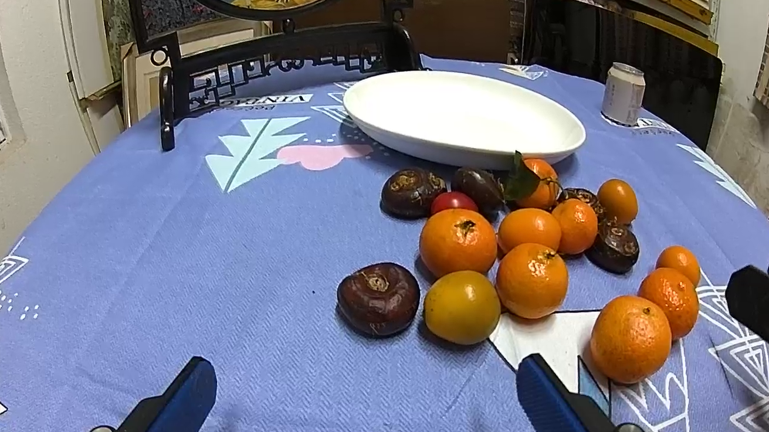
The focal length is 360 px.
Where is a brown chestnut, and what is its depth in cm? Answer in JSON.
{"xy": [378, 299], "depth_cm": 17.4}
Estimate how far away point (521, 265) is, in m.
0.173
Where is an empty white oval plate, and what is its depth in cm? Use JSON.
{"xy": [461, 116], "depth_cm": 38.5}
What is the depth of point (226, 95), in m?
0.437
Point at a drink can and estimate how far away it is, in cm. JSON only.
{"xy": [623, 94], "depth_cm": 39.6}
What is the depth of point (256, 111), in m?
0.421
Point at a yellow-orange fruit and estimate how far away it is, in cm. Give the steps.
Location: (461, 306)
Opposite edges: (450, 342), (475, 271)
Apparent span = sqrt((475 - 450)^2 + (342 - 271)^2) = 75 px
Physical span: about 3.5 cm
Depth = focal length * physical span / apparent span = 360 * 3.5 / 75 = 16.8 cm
